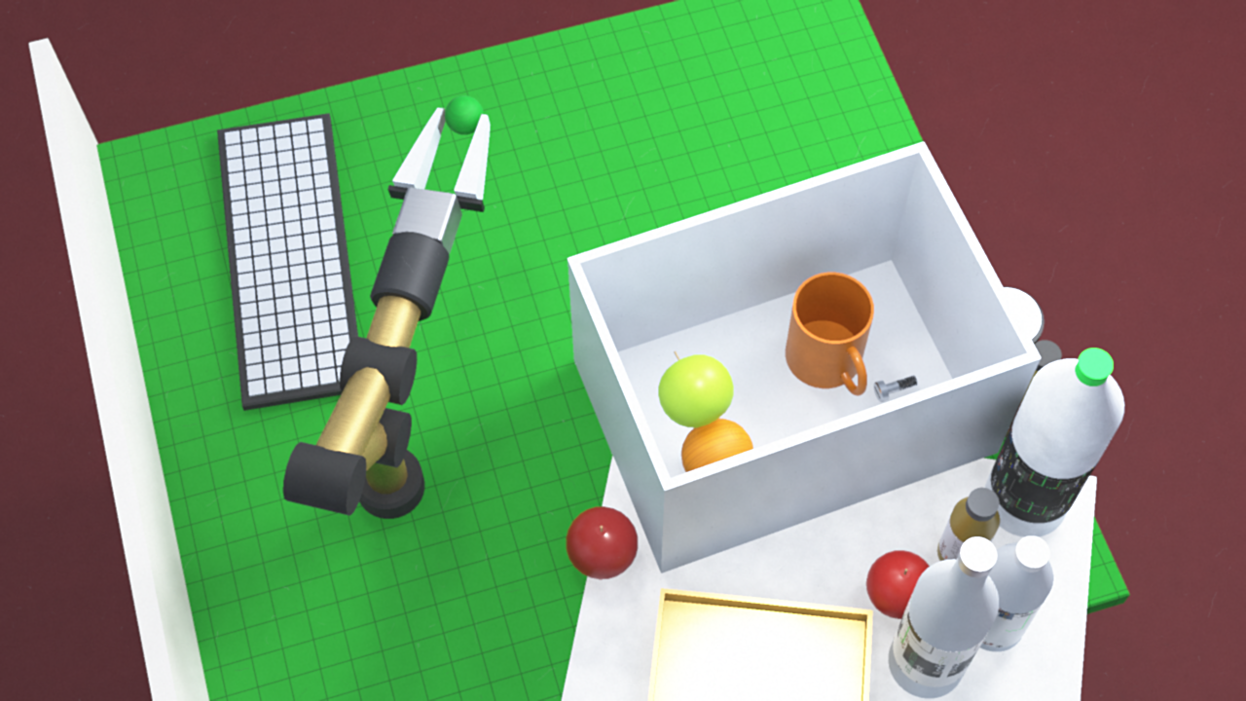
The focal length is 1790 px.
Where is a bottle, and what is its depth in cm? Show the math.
Pixel: (945, 622)
Opposite edges: (909, 600), (986, 633)
Apparent size = sqrt((986 - 909)^2 + (633 - 600)^2) = 84 px
True size: about 7.3 cm
Distance = focal length * true size / apparent size = 1790 * 7.3 / 84 = 155.6 cm
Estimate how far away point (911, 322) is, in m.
1.945
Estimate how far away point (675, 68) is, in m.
2.105
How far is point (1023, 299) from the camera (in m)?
1.837
